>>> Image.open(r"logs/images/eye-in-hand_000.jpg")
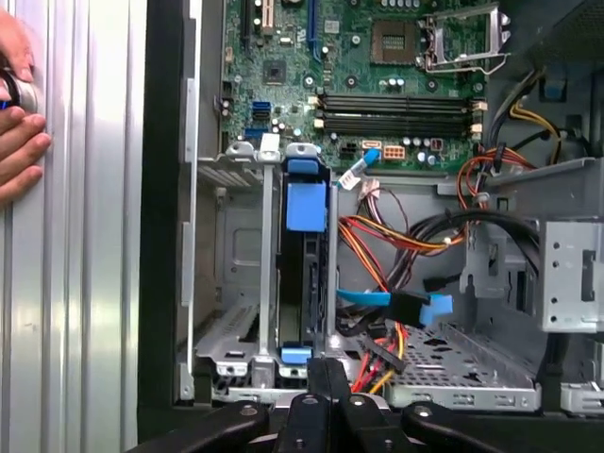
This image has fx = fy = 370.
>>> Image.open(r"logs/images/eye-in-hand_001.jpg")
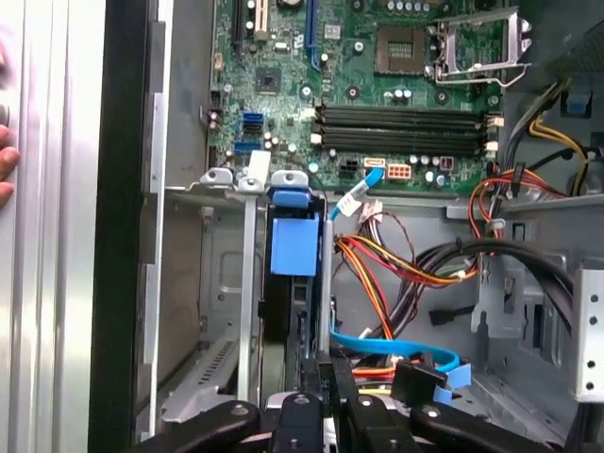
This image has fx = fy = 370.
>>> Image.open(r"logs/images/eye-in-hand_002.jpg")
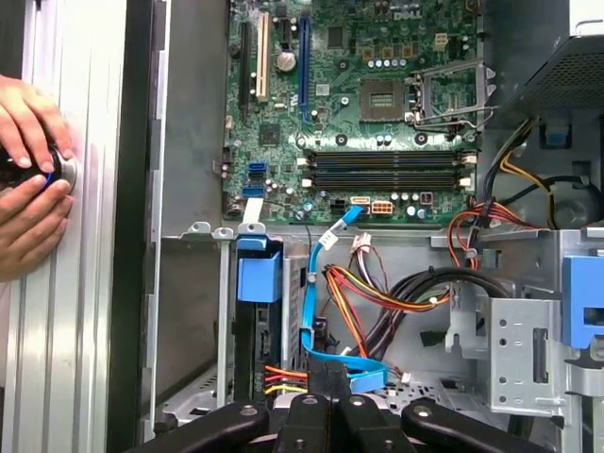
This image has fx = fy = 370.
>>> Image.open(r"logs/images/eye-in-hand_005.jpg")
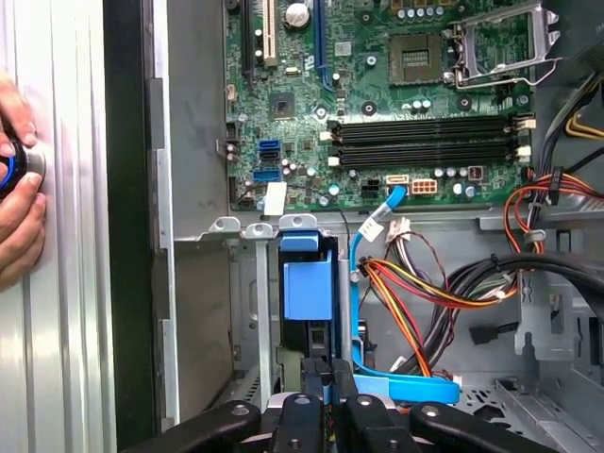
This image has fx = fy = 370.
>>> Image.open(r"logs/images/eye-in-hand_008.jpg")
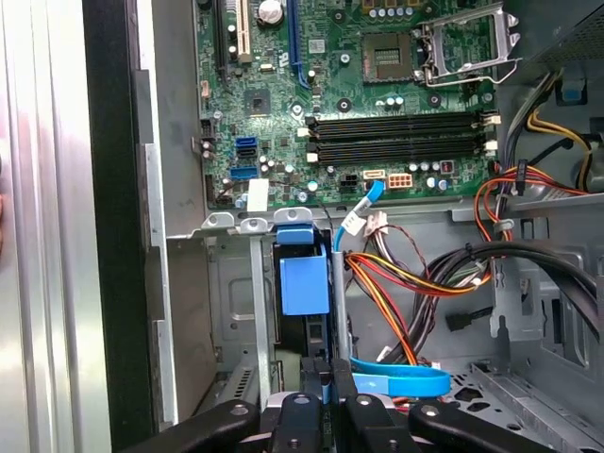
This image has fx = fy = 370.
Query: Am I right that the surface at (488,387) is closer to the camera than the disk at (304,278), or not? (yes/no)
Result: No.
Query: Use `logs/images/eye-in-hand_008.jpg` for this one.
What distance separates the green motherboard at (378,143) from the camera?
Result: The green motherboard at (378,143) sits 30.4 cm from the camera.
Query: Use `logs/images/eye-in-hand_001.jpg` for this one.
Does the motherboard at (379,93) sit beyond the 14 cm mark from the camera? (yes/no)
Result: Yes.
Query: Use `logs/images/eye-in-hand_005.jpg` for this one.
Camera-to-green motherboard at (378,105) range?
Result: Relative to the camera, the green motherboard at (378,105) sits at a depth of 30.3 cm.
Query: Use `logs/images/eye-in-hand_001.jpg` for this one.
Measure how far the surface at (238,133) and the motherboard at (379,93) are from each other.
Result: The segment joining the surface at (238,133) and the motherboard at (379,93) has a length of 12.3 cm.
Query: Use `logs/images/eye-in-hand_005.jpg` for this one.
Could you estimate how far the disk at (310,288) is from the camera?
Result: The camera is separated from the disk at (310,288) by 16.8 cm.
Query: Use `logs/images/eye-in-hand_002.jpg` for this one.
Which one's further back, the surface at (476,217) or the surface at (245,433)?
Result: Between the surface at (476,217) and the surface at (245,433), the more distant from the lens is the surface at (476,217).
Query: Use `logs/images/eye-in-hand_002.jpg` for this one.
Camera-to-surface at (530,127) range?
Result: Seen from the camera, the surface at (530,127) lies at a depth of 32.0 cm.
